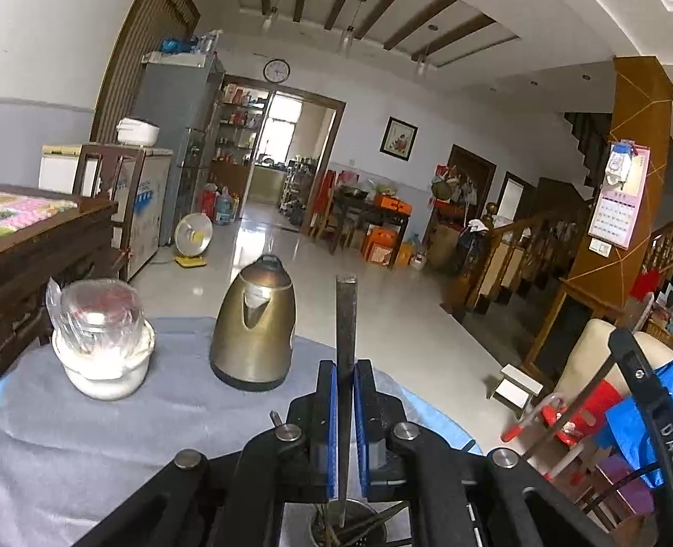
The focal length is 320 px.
Prompt: I'm checking: the surface at (260, 127) further than 2 m from the camera? Return JSON.
Response: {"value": true}

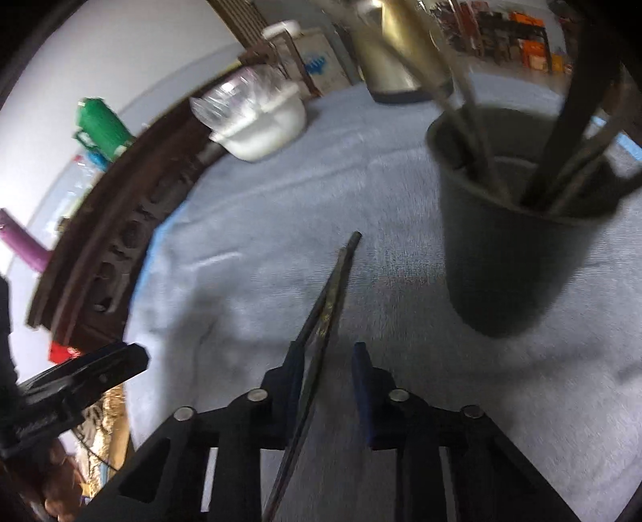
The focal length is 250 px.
Prompt: I'm checking: the surface at (321, 86) further than 3 m from the camera? Return JSON.
Response: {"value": false}

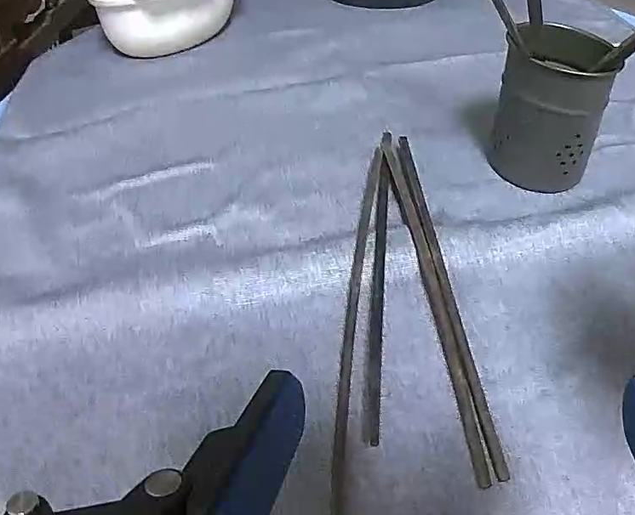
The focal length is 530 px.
Prompt: I'm checking: the surface at (20, 169) further than 0.2 m from the camera? Return JSON.
Response: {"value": true}

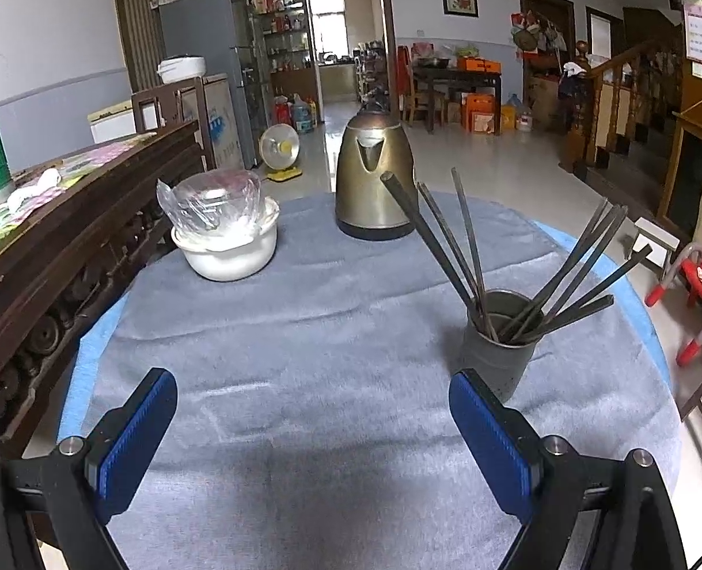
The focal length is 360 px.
Prompt: I'm checking: the surface at (581, 215) further than 4 m from the camera? Return JSON.
Response: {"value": false}

